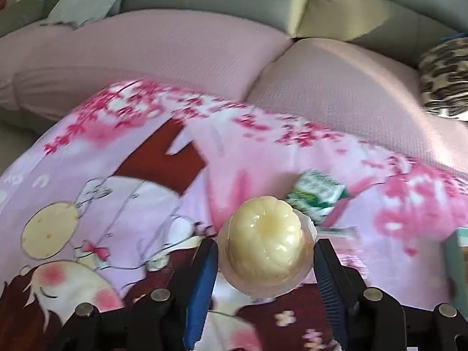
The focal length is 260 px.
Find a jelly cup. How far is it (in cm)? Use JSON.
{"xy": [267, 248], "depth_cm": 10.2}
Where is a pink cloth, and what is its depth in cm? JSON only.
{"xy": [52, 163], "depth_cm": 22.3}
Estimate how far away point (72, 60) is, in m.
0.475
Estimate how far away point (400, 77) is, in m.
0.556
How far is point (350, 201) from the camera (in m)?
0.275
